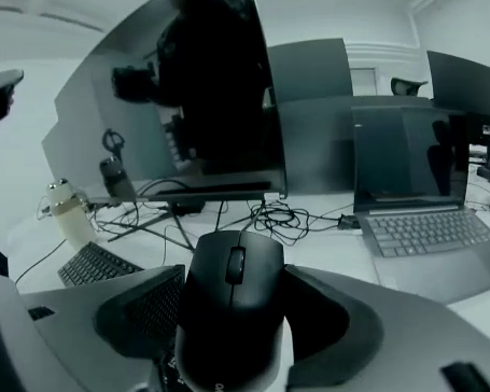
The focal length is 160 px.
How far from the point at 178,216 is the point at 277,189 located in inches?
13.58

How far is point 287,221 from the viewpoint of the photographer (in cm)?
37.8

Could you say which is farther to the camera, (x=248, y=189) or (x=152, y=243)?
(x=152, y=243)

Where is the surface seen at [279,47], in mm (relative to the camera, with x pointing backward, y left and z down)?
(-417, -124, -494)

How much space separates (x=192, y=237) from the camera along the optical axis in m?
0.384

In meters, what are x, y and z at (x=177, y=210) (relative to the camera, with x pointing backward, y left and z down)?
(-0.501, 0.219, 0.049)

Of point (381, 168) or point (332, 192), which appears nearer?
point (381, 168)

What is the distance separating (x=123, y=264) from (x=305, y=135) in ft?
1.723

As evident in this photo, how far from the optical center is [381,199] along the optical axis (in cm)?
34.1

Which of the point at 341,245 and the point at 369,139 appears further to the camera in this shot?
the point at 369,139

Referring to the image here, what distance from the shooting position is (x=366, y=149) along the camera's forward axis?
1.113 ft

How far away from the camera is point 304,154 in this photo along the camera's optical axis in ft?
1.394

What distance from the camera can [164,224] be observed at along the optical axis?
446mm

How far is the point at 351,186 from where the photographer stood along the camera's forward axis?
16.56 inches

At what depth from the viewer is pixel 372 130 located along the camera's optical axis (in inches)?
12.61

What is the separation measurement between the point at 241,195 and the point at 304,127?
265mm

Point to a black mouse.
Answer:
(233, 311)

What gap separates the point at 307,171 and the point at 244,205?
0.677ft
